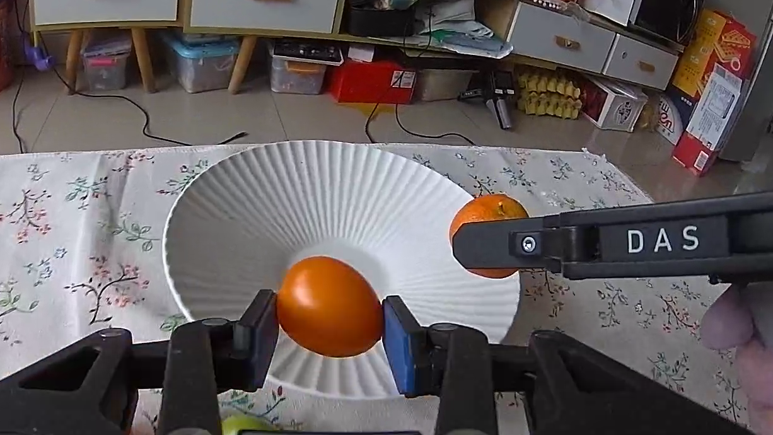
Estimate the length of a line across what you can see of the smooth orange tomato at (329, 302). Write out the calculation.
Real size: about 3.2 cm
Endpoints: (329, 257), (329, 357)
Size in the image = 357 - 257 = 100 px
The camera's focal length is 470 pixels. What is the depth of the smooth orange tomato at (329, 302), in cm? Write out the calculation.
Depth = focal length * real size / size in the image = 470 * 3.2 / 100 = 15.0 cm
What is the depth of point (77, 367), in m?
0.081
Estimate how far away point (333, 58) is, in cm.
120.3
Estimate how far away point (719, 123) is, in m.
1.348
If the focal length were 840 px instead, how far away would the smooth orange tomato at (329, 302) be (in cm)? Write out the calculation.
Depth = focal length * real size / size in the image = 840 * 3.2 / 100 = 26.9 cm
